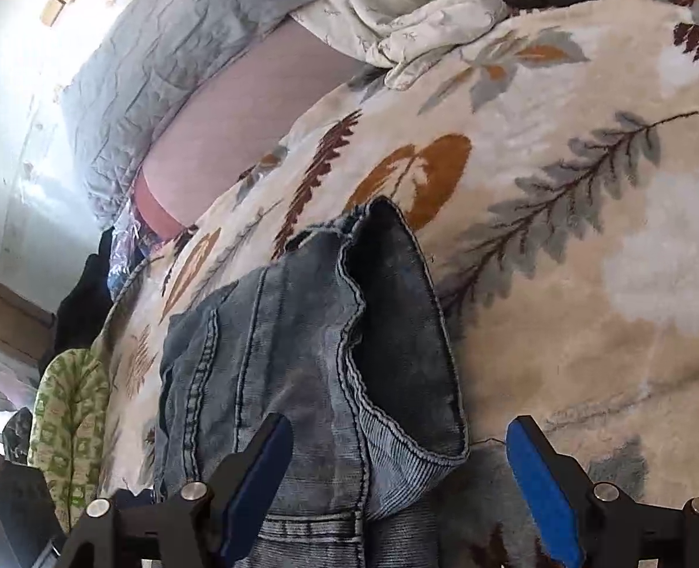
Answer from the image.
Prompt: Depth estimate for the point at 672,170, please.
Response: 0.123m.

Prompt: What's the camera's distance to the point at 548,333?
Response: 0.137m.

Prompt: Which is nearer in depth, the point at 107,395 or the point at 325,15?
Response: The point at 325,15.

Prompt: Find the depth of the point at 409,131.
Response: 0.301m.

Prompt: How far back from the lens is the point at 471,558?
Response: 0.106m.

